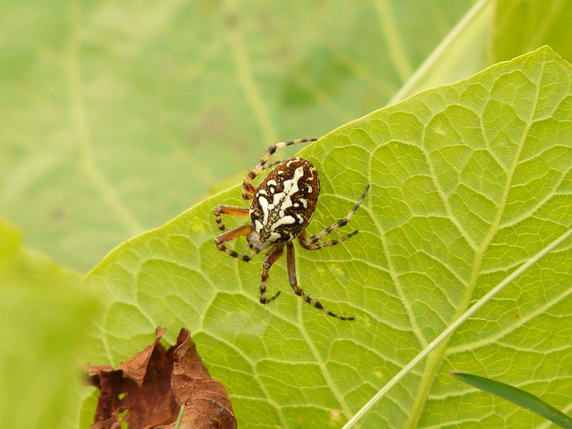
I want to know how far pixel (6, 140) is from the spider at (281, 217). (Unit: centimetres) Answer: I get 6.3 cm.
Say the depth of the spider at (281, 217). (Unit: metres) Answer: It's 0.149 m away.
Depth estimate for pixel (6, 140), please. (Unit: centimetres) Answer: It's about 18.9 cm away.
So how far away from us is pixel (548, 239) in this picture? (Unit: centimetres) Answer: I'd estimate 11.5 cm.
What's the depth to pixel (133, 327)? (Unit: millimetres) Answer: 129 mm, roughly.
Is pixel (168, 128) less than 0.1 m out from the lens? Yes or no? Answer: No
